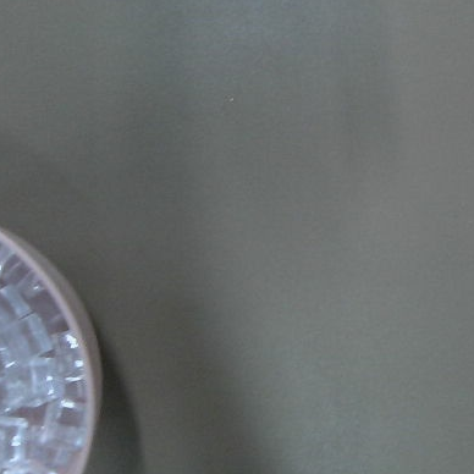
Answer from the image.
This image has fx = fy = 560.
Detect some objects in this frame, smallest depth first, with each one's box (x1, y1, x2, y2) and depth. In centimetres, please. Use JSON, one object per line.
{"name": "clear plastic cube", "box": [53, 332, 84, 381], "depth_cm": 30.8}
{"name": "clear plastic cube", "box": [40, 399, 87, 450], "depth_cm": 31.0}

